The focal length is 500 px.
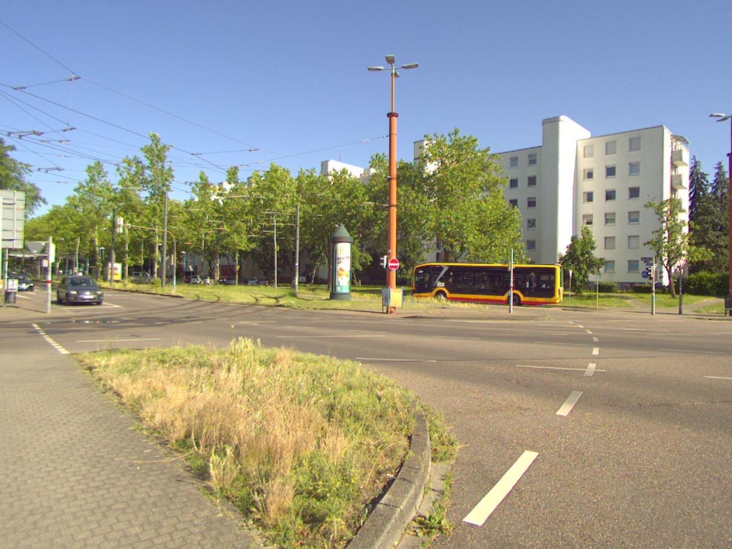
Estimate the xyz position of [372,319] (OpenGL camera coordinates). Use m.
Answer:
(0.24, -1.54, -18.18)

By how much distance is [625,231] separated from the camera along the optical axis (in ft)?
193

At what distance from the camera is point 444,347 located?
10.2m

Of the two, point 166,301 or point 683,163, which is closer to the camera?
point 166,301

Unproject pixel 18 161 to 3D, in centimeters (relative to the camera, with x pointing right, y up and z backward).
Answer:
(-4651, 1457, -6812)

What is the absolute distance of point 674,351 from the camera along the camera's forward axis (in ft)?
34.3

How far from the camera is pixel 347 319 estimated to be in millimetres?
17901

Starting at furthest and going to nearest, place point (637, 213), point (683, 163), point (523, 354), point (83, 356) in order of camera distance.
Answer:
point (683, 163) → point (637, 213) → point (523, 354) → point (83, 356)

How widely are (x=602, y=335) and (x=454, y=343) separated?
5175 millimetres

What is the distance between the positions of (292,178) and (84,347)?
45.1 m

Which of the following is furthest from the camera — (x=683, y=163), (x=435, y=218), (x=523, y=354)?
(x=683, y=163)

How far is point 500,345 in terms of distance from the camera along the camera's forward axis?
430 inches

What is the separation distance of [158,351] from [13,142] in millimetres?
72620

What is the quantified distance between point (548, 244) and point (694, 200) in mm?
29782

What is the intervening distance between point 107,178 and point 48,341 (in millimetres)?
56078

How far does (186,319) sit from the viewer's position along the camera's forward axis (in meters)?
17.8

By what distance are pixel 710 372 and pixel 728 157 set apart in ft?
102

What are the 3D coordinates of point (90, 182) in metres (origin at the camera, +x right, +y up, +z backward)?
(-31.03, 10.01, -57.36)

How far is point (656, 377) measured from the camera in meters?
7.44

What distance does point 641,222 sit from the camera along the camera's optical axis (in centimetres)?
5759

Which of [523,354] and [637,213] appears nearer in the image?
[523,354]

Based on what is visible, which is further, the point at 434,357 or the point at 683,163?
the point at 683,163

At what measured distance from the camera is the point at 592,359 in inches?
359
